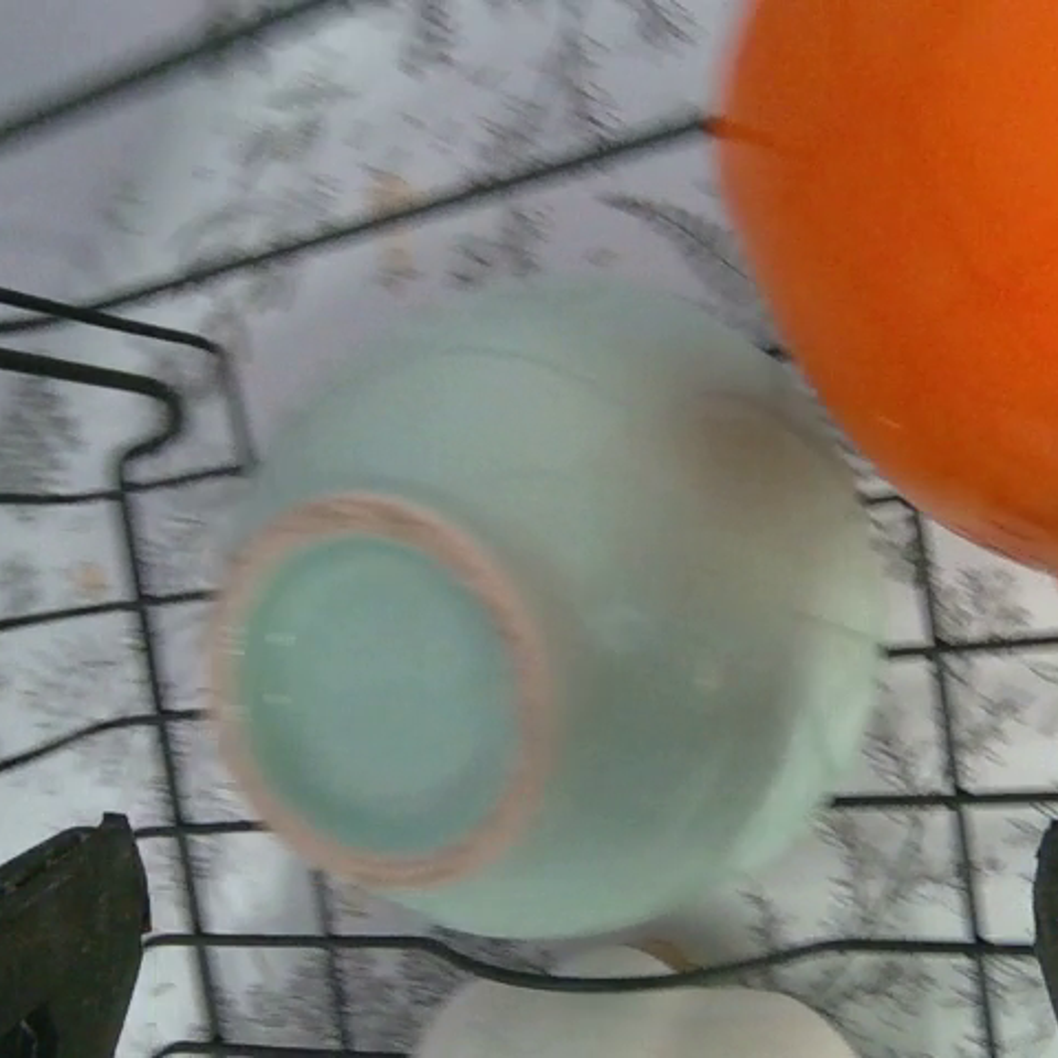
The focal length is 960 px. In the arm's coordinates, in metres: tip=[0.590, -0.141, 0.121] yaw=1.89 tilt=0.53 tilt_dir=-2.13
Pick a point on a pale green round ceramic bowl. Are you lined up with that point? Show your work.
Pale green round ceramic bowl: at (545, 627)
Spot straight below the gripper: (658, 793)
Error right in the image ≈ -0.011 m
Error up in the image ≈ 0.021 m
Image right, in the arm's axes = (cos(yaw), sin(yaw)) = (cos(1.89), sin(1.89)) = (-0.314, 0.949)
Image up, in the arm's axes = (-sin(yaw), cos(yaw)) = (-0.949, -0.314)
Move = error right × image right + error up × image up = -0.011 × (-0.314, 0.949) + 0.021 × (-0.949, -0.314) = (-0.016, -0.017) m
Goal = tip + move = (0.590, -0.141) + (-0.016, -0.017) = (0.574, -0.158) m
Length of the move = √((-0.016)² + (-0.017)²) = 0.023 m
Lined up (within 0.02 m)? 0.023 ≥ 0.02, so no
